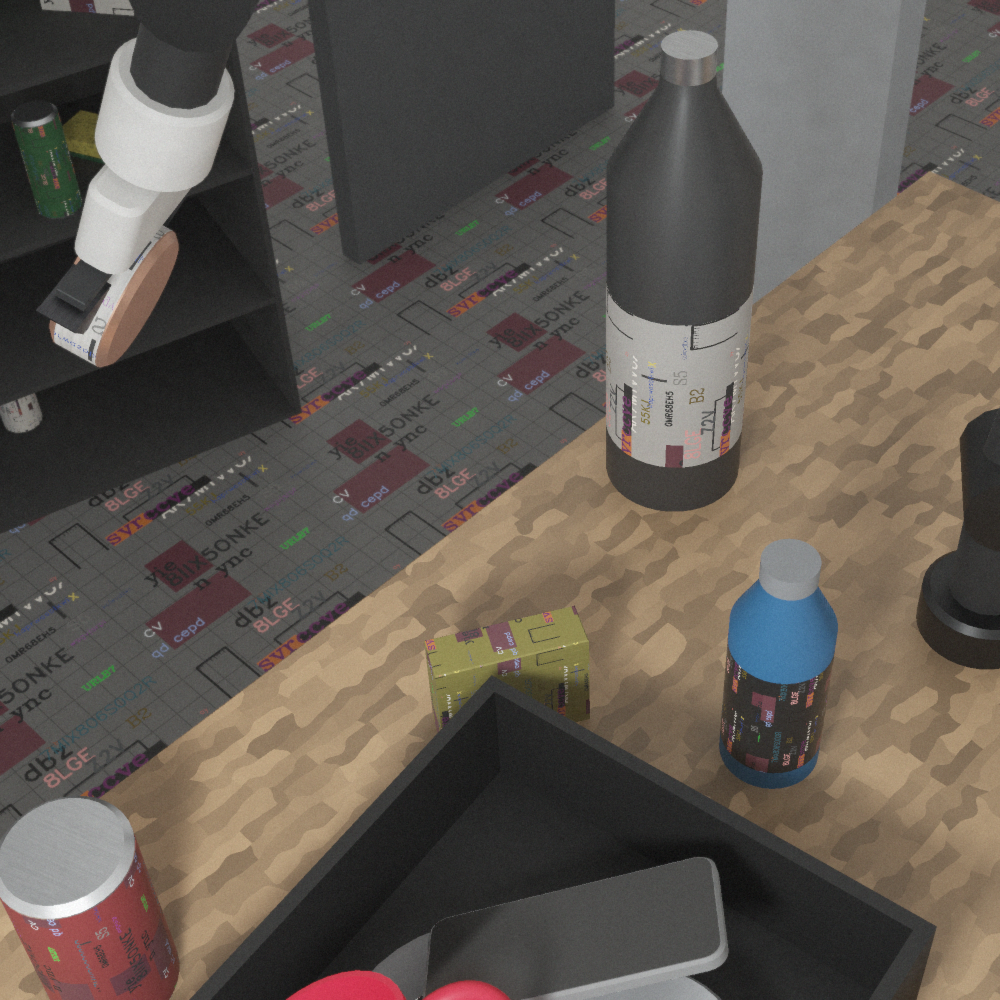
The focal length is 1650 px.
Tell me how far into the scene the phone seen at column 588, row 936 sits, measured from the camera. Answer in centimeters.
Approx. 77.4 centimeters.
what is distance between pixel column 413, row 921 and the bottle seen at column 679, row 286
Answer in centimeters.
Approx. 37.9 centimeters.
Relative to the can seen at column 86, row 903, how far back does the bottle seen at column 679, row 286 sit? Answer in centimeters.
Approx. 19.1 centimeters.
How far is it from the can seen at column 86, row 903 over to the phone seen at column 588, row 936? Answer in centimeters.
Approx. 23.1 centimeters.
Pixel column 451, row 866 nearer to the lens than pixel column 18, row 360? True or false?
True.
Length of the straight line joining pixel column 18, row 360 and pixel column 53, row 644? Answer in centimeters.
Approx. 36.6 centimeters.
